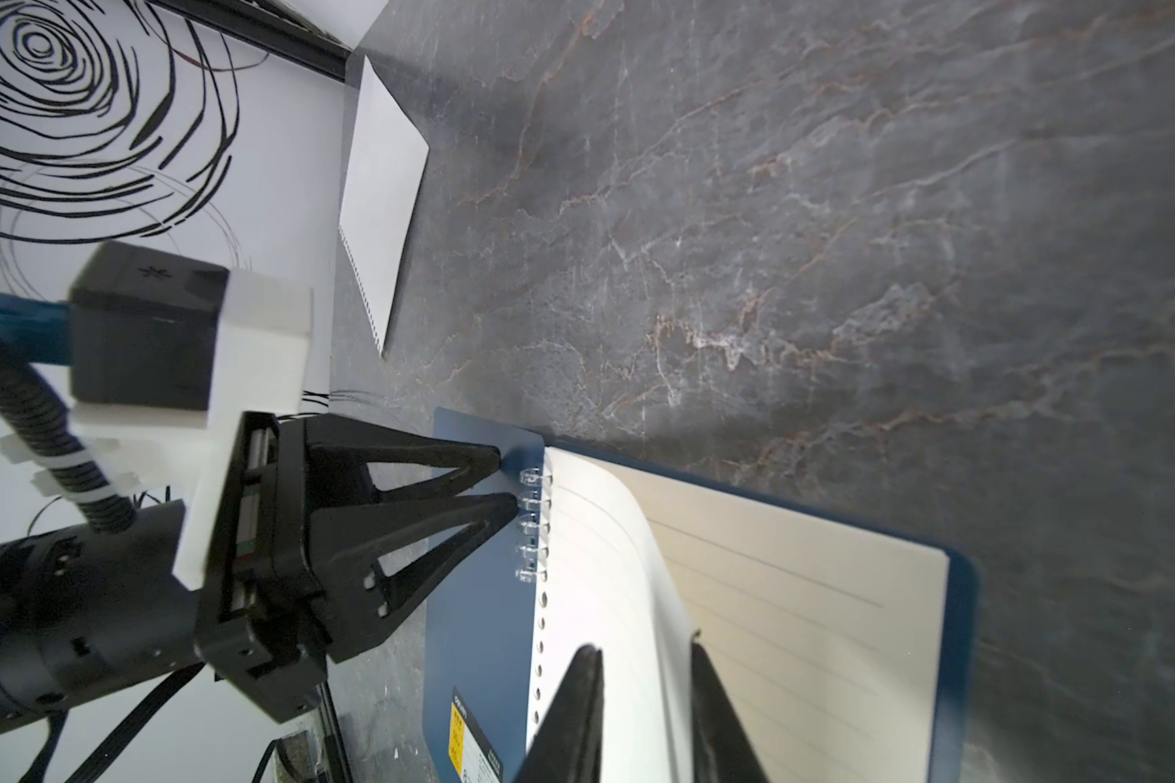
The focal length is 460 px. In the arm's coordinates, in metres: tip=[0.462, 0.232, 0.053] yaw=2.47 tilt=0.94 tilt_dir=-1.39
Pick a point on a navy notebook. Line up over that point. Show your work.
Navy notebook: pixel (831, 610)
Where the gripper would land: (751, 617)
Error right in the picture ~ 0.022 m
Error up in the picture ~ 0.007 m
Picture right, in the arm's axes = (cos(yaw), sin(yaw)) = (cos(2.47), sin(2.47)) = (-0.783, 0.622)
Picture up, in the arm's axes = (-sin(yaw), cos(yaw)) = (-0.622, -0.783)
Move = error right * picture right + error up * picture up = 0.022 * (-0.783, 0.622) + 0.007 * (-0.622, -0.783) = (-0.022, 0.008) m
Goal = tip + move = (0.462, 0.232) + (-0.022, 0.008) = (0.440, 0.240) m
Length of the move = sqrt((-0.022)**2 + 0.008**2) = 0.023 m
Lined up before moving (within 0.02 m)? 0.023 >= 0.02, so no
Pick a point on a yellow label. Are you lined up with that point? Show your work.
Yellow label: pixel (455, 720)
Where the gripper would land: (751, 617)
Error right in the picture ~ -0.211 m
Error up in the picture ~ -0.108 m
Picture right, in the arm's axes = (cos(yaw), sin(yaw)) = (cos(2.47), sin(2.47)) = (-0.783, 0.622)
Picture up, in the arm's axes = (-sin(yaw), cos(yaw)) = (-0.622, -0.783)
Move = error right * picture right + error up * picture up = -0.211 * (-0.783, 0.622) + (-0.108) * (-0.622, -0.783) = (0.232, -0.047) m
Goal = tip + move = (0.462, 0.232) + (0.232, -0.047) = (0.694, 0.185) m
Length of the move = sqrt(0.232**2 + (-0.047)**2) = 0.237 m
Lined up (within 0.02 m)? 0.237 >= 0.02, so no
